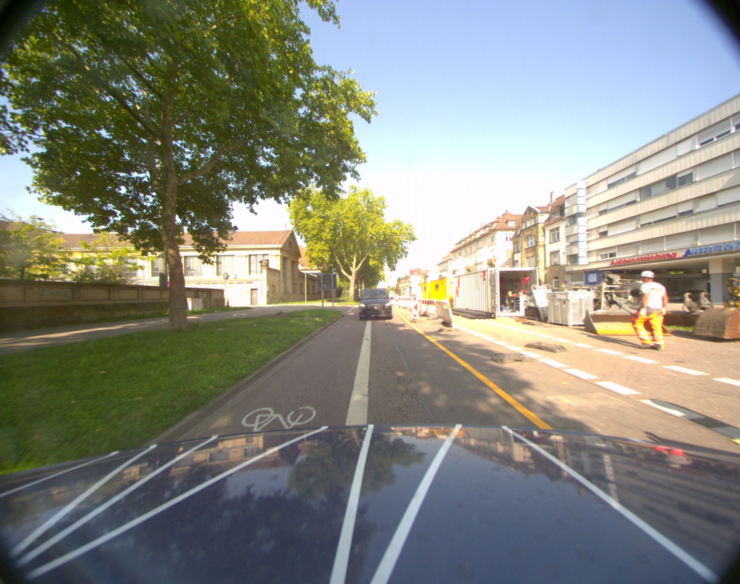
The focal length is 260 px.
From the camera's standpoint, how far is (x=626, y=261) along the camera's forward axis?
2834 cm

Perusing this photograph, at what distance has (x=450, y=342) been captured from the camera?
8.25 metres

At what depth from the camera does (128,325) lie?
11404 millimetres

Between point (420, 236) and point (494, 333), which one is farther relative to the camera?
point (420, 236)

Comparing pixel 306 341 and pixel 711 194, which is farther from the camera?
pixel 711 194

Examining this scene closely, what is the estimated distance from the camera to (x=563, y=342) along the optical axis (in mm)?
7595

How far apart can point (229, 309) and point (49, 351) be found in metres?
13.7

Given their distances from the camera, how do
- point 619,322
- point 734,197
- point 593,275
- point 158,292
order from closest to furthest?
point 619,322, point 158,292, point 734,197, point 593,275

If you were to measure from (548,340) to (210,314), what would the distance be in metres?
18.2

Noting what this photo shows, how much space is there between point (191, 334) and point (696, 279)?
50.9 meters

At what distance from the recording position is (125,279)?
62.6 ft

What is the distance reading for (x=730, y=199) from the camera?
20412mm

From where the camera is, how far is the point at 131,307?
13483 millimetres

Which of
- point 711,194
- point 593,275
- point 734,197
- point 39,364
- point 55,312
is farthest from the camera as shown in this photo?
point 593,275

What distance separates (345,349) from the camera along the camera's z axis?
309 inches

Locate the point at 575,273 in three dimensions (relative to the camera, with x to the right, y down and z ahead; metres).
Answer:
(28.43, -3.00, 36.25)

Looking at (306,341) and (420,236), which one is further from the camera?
(420,236)

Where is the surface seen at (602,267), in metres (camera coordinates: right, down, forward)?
(28.06, -3.28, 31.54)

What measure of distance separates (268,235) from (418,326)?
33.0 meters

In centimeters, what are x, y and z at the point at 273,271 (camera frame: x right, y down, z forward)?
(-1248, -299, 3322)

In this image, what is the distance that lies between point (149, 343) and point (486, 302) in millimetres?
14423

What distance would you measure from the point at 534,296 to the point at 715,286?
25191 mm

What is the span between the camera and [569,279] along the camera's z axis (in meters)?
37.1
